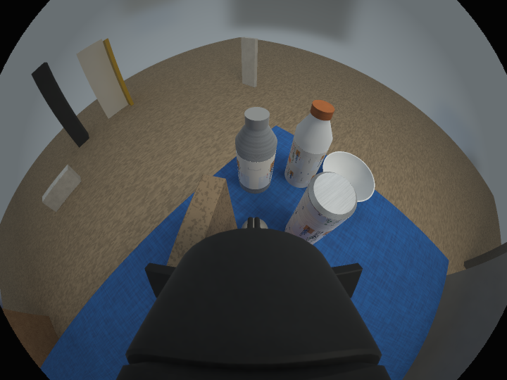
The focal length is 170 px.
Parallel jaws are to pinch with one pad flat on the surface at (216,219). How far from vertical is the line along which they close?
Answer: 90 deg.
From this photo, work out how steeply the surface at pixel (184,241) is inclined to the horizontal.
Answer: 0 deg.
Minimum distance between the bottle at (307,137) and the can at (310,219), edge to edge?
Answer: 2 inches.
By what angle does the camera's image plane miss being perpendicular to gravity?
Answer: 30 deg.
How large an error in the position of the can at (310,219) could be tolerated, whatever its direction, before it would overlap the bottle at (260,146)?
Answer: 3 inches.
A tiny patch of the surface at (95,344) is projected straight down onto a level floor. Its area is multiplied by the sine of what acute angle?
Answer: 90 deg.
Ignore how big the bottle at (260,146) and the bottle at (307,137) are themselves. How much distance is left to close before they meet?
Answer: 1 inch.
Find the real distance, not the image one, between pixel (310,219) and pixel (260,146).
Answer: 4 inches.
